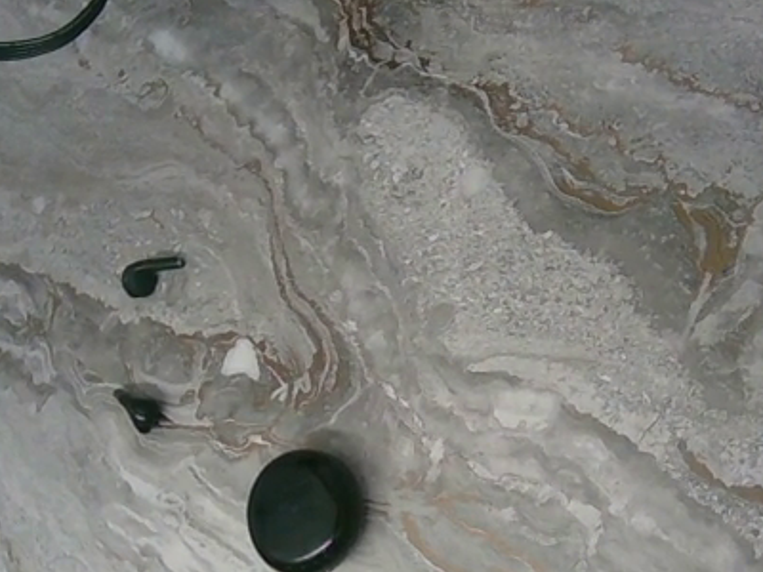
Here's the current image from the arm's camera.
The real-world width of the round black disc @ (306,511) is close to 5 centimeters.
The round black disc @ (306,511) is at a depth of 28 centimeters.
